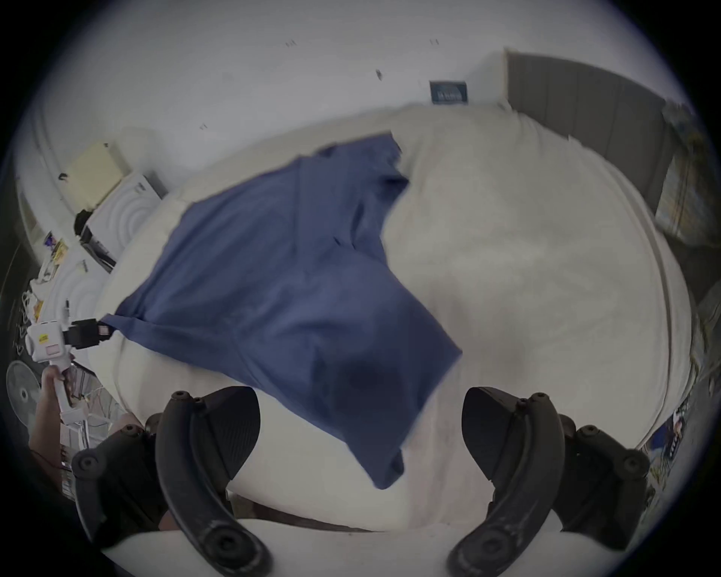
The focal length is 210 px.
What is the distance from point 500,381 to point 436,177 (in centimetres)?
27.9

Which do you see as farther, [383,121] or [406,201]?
[383,121]

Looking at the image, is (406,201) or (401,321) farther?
(406,201)

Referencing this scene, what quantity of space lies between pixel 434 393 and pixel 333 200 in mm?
278

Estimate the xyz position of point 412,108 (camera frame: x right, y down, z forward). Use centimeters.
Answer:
(20.5, -71.4, 63.0)

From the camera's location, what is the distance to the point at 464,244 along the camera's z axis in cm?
20.7

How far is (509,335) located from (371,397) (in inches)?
5.09

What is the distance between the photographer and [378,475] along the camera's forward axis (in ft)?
0.41

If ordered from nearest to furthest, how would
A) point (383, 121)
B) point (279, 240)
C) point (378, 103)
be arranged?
point (279, 240) → point (383, 121) → point (378, 103)

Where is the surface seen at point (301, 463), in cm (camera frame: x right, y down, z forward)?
(-5.2, 15.4, 14.3)

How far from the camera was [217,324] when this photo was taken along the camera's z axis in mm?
231

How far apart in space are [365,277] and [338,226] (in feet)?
0.29

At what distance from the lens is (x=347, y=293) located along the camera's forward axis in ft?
0.72

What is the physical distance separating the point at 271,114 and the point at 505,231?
3.825 feet

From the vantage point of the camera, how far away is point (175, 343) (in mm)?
230

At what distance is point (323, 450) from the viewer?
148 mm

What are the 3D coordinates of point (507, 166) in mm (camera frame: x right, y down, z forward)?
(249, -208, 267)

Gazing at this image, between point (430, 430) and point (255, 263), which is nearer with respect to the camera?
point (430, 430)

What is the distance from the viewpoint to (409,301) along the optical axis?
196mm

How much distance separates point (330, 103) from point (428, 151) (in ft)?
2.59

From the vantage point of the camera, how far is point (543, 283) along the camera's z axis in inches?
6.37

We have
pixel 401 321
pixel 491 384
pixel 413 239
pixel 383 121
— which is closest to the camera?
pixel 491 384

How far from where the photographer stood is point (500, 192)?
0.773 ft
